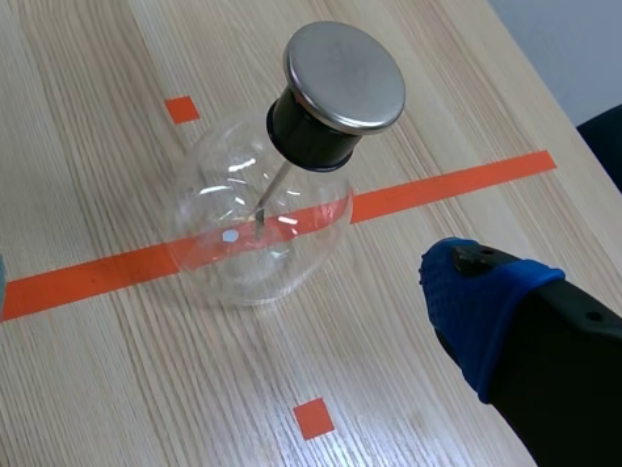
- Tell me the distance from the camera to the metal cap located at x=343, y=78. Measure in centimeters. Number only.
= 19.5
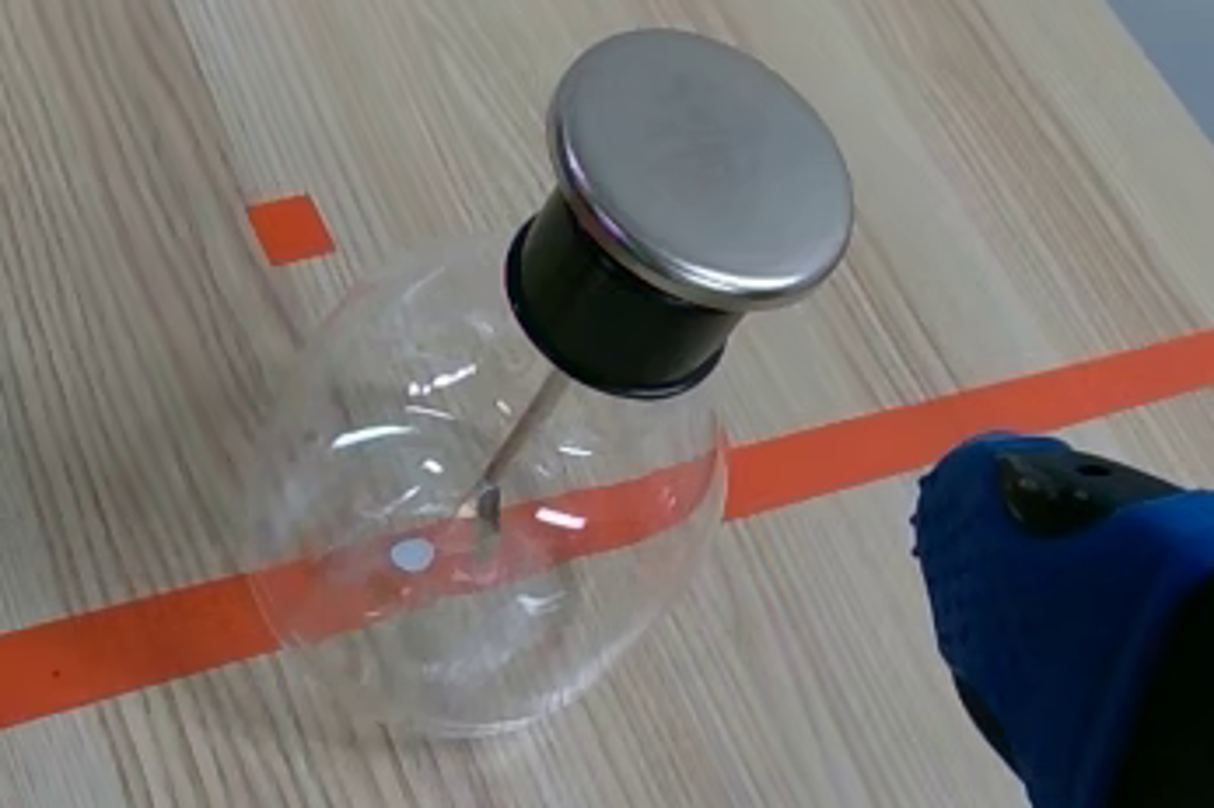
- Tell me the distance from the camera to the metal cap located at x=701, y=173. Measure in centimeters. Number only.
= 20.8
